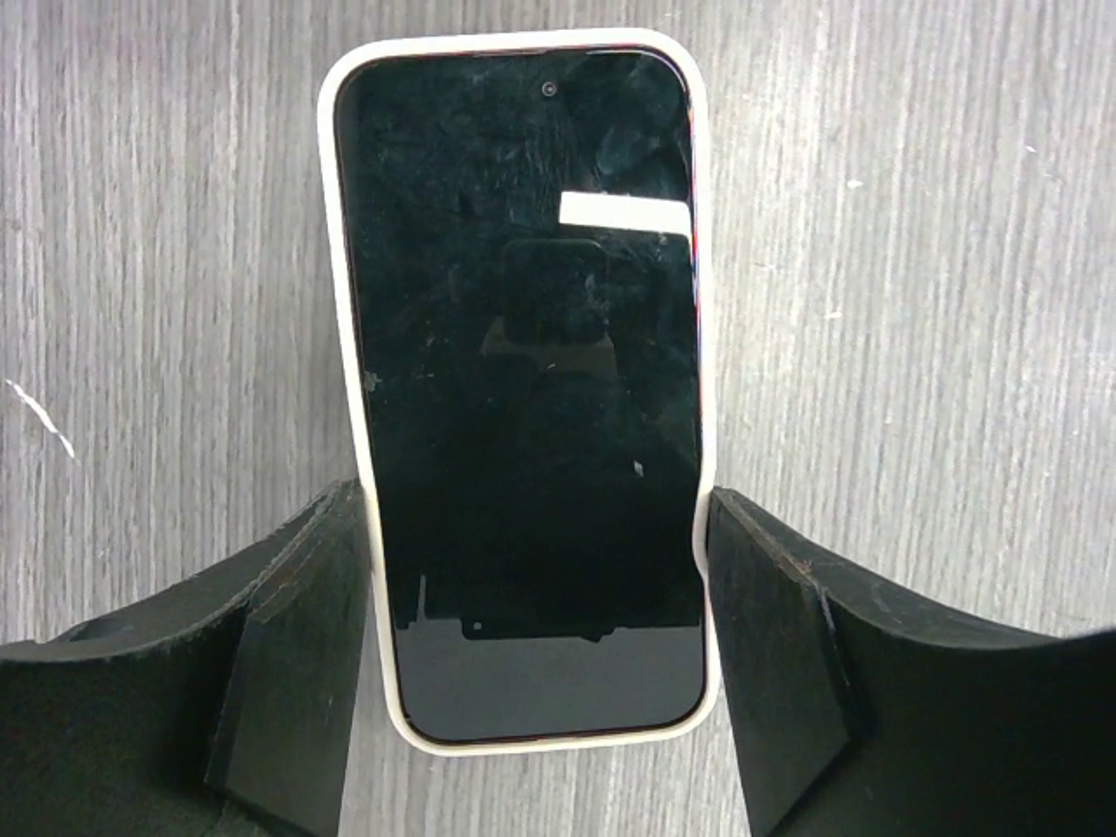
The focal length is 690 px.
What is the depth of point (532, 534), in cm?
14.2
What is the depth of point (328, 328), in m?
0.171
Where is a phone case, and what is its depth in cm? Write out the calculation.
Pixel: (590, 39)
Opposite edges: (349, 401), (711, 382)
Size in the image = sqrt((711 - 349)**2 + (401 - 382)**2) = 362 px
True size ~ 7.2 cm
Depth = focal length * true size / size in the image = 690 * 7.2 / 362 = 13.7 cm
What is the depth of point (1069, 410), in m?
0.188
